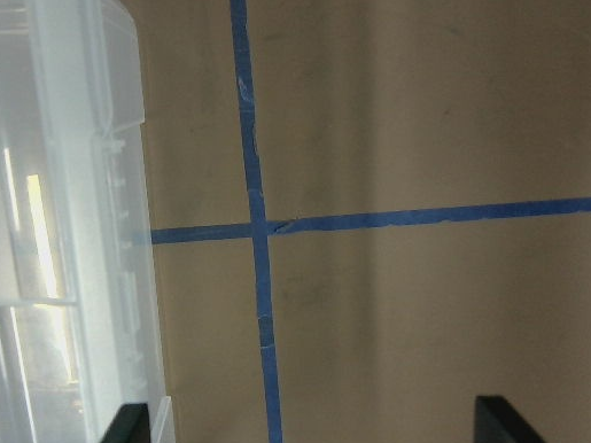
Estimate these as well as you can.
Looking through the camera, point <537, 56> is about 33.3 centimetres away.
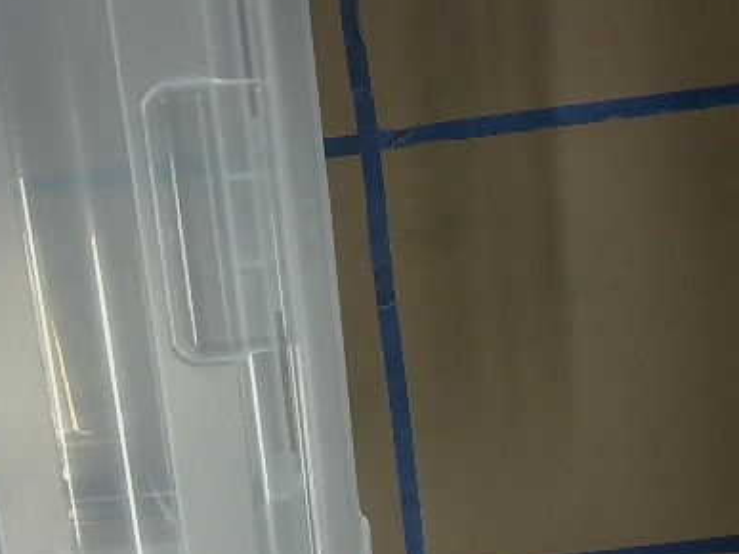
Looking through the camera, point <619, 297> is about 46.3 centimetres away.
